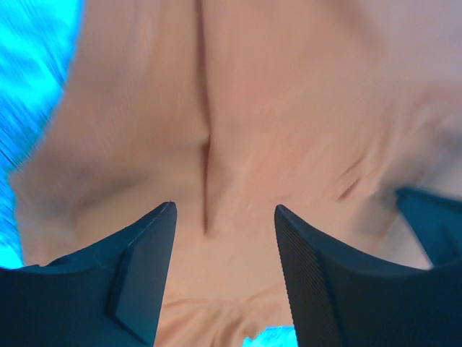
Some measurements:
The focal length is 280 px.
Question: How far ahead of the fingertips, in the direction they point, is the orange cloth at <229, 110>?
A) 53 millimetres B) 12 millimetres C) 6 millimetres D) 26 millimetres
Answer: A) 53 millimetres

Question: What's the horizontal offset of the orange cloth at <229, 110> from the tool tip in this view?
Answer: 4 millimetres to the right.

